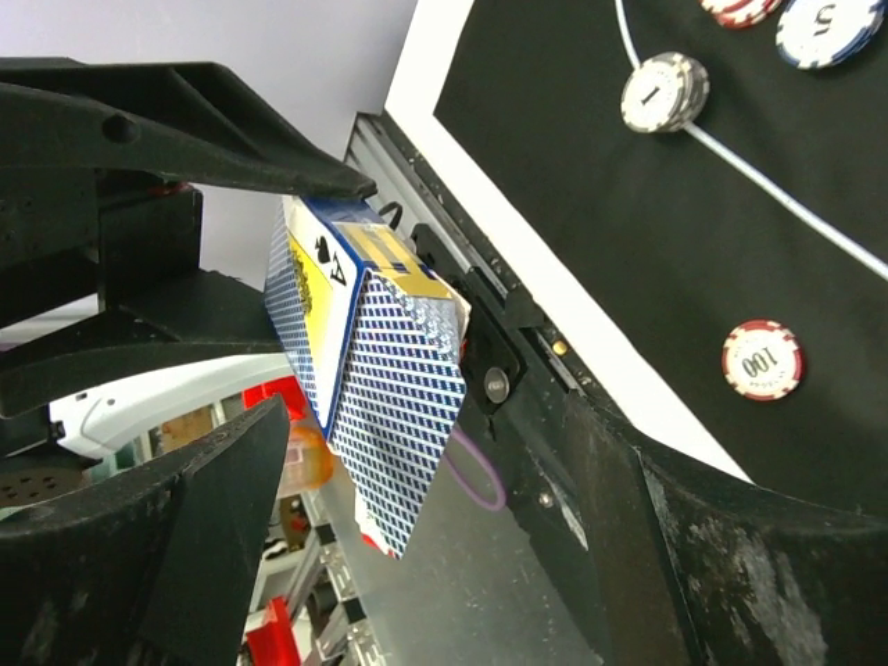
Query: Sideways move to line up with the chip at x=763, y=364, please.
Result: 17.2 centimetres right
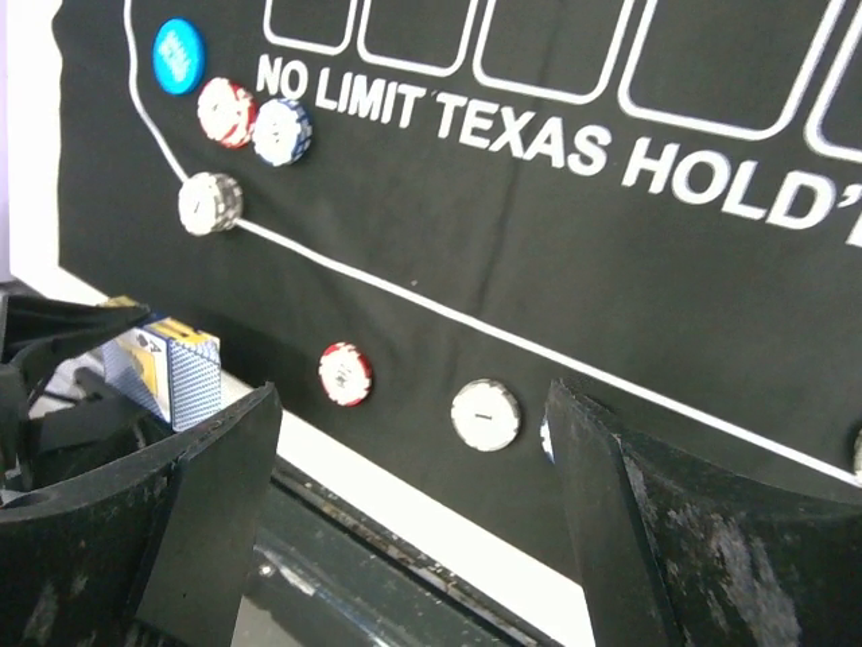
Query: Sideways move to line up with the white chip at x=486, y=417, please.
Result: 3.6 centimetres right
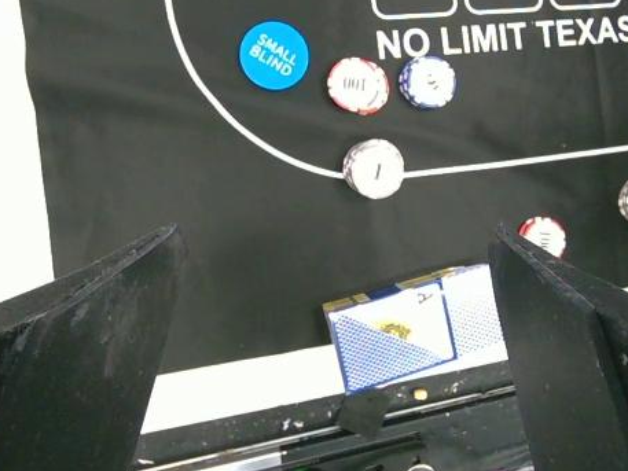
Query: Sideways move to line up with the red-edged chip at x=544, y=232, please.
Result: 16.1 centimetres right
